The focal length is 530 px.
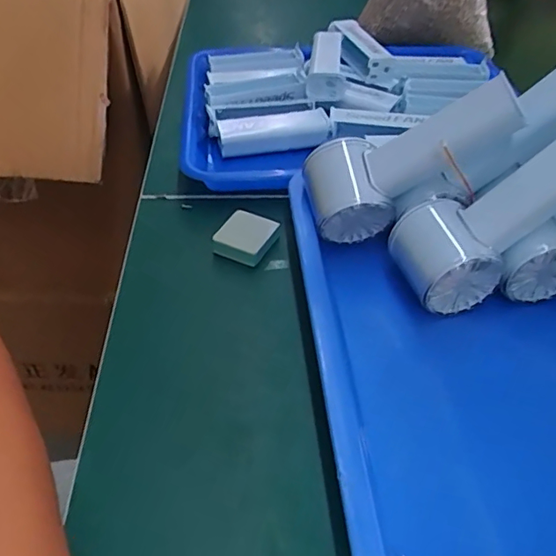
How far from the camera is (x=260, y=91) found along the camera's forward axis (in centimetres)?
51.9

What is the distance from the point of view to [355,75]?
544 mm

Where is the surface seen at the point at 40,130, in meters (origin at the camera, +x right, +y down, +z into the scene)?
(-0.224, -0.139, 0.497)

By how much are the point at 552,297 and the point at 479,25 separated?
42.2 cm

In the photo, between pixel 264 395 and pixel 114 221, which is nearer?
pixel 264 395

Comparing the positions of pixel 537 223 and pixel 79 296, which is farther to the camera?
pixel 79 296

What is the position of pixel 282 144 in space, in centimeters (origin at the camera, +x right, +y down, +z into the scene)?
(0.4, -12.0, 47.3)

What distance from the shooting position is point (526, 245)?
33.1cm

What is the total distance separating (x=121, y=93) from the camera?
567 mm

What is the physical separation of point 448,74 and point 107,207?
0.44 meters

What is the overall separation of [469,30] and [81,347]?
2.173 feet

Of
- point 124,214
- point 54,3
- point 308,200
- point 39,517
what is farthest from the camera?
point 124,214

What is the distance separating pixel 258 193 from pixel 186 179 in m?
0.06

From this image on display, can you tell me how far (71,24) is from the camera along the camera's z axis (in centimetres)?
48.5

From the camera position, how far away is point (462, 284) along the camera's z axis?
13.35 inches

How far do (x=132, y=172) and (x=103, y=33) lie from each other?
0.18 meters

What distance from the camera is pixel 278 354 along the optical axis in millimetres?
337

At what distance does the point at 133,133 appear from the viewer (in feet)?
1.97

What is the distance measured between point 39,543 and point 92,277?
21.24 inches

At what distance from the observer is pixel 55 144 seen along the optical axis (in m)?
0.50

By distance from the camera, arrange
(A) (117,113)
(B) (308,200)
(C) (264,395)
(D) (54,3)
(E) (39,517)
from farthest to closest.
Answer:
(A) (117,113) > (D) (54,3) > (B) (308,200) > (C) (264,395) > (E) (39,517)

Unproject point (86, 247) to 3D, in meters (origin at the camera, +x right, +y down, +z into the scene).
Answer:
(-0.260, -0.041, 0.713)
